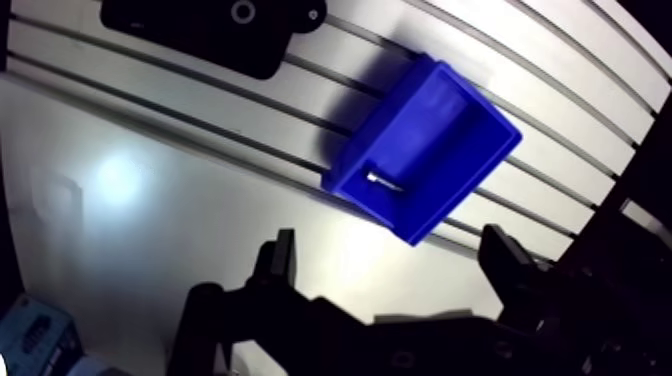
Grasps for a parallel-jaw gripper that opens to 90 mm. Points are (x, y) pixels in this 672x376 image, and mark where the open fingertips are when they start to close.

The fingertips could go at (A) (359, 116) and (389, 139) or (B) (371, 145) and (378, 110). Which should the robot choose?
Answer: A

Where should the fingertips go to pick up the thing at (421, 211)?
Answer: [[354, 114], [405, 127]]

